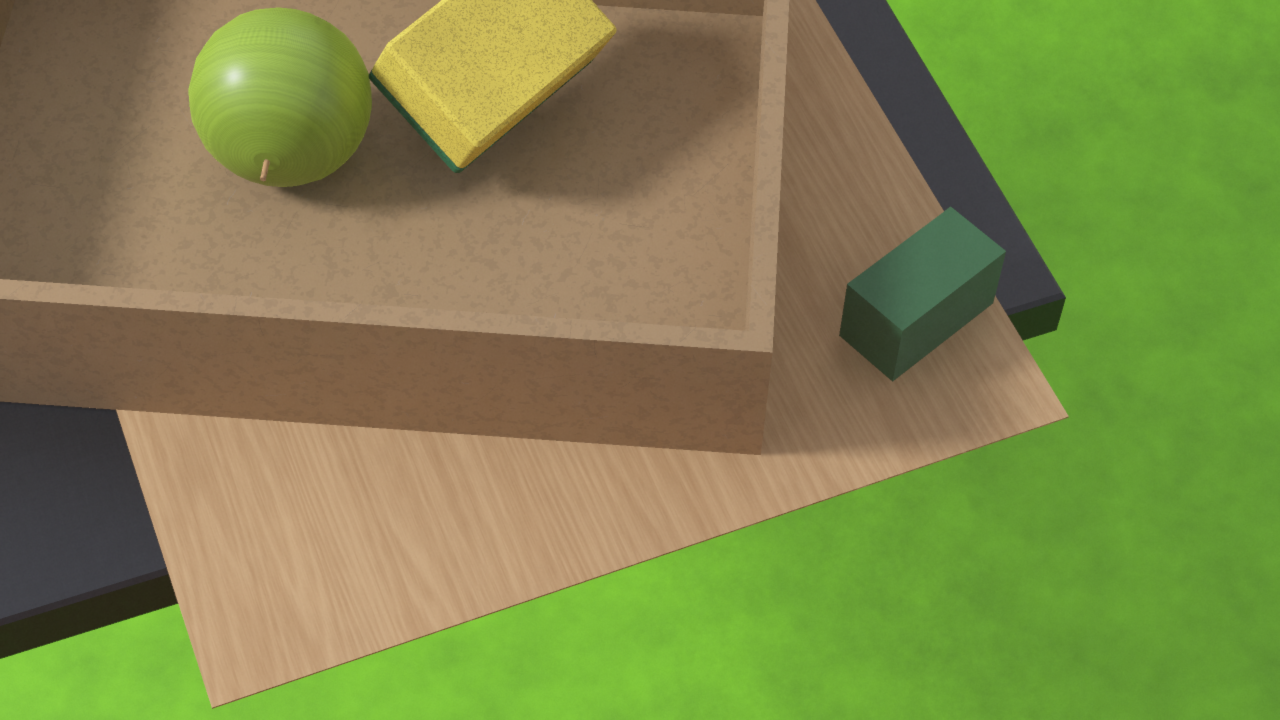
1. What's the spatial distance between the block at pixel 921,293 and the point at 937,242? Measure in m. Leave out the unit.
0.029
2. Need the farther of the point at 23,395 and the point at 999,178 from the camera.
point at 999,178
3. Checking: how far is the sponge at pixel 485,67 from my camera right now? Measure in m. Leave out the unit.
0.983
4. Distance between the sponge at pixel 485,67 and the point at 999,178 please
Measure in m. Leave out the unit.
1.345
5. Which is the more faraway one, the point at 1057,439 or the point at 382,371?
point at 1057,439
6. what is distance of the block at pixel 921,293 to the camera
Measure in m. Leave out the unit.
0.951
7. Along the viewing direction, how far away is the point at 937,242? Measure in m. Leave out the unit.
0.967
